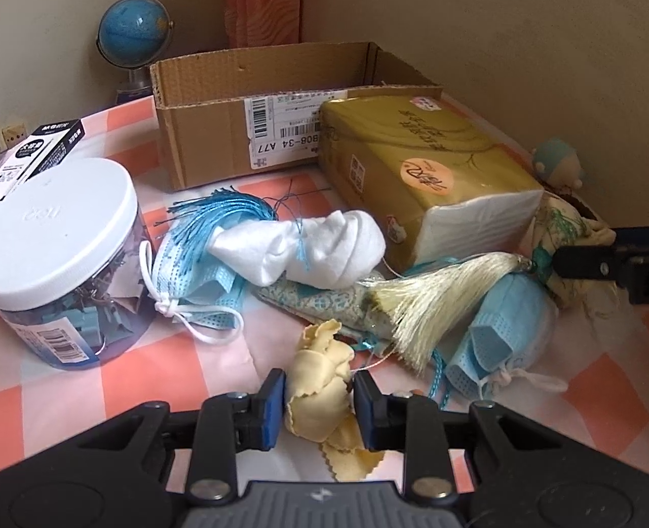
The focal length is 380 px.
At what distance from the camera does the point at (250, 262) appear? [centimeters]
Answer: 17.0
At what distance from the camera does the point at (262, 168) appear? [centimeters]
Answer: 27.7
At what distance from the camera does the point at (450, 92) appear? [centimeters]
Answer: 44.3
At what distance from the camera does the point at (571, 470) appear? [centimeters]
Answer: 5.4
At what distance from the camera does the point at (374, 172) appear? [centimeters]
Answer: 21.2
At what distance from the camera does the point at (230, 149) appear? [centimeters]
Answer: 25.3
